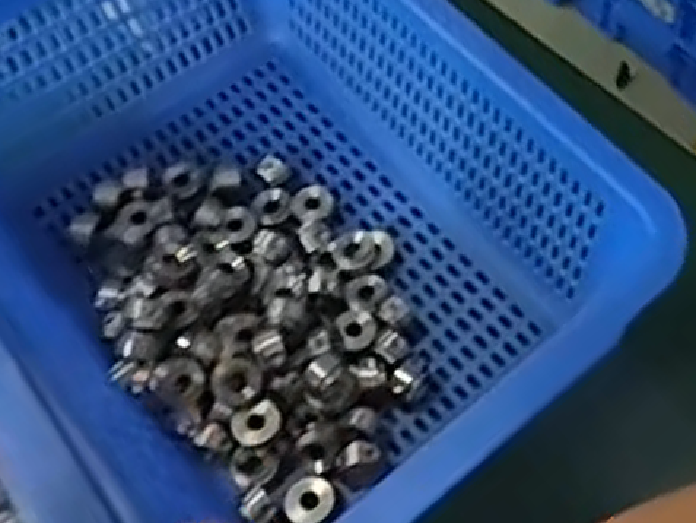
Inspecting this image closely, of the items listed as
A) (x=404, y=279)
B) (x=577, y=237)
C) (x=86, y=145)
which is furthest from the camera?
(x=86, y=145)

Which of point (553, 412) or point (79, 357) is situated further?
point (553, 412)

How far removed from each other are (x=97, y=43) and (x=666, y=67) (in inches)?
46.15

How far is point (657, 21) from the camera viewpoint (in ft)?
4.804

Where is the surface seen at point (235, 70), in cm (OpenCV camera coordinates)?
(-5.9, -10.3, 57.7)

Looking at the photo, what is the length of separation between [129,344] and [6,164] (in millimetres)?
123

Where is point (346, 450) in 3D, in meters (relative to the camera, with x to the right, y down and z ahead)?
(0.001, 0.078, 0.451)

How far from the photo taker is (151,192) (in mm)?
537

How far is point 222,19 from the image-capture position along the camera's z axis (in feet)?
1.852

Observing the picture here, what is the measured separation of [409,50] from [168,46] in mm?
143

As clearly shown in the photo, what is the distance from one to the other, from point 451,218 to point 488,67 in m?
0.093

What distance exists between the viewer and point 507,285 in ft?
1.610

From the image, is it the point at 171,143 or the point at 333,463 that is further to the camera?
the point at 171,143

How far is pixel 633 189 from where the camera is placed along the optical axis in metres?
0.400

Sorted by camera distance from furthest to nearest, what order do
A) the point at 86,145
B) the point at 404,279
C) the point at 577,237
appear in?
the point at 86,145
the point at 404,279
the point at 577,237

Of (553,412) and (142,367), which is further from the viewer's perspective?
(553,412)

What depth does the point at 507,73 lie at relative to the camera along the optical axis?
17.23 inches

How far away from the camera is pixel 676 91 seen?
1553mm

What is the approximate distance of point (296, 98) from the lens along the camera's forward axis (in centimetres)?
56.3

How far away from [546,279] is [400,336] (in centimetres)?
7.2

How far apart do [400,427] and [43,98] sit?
237 millimetres

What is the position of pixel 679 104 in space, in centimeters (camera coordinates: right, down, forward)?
(51.2, -24.3, 155.7)

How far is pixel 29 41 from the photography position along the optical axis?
0.523 m
